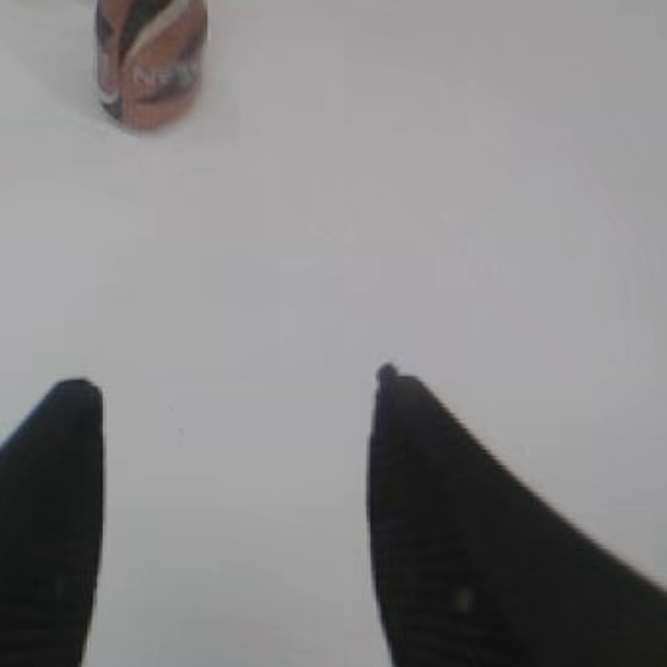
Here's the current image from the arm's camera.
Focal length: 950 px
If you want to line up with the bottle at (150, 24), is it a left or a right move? Left.
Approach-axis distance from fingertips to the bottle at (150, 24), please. 0.347 metres.
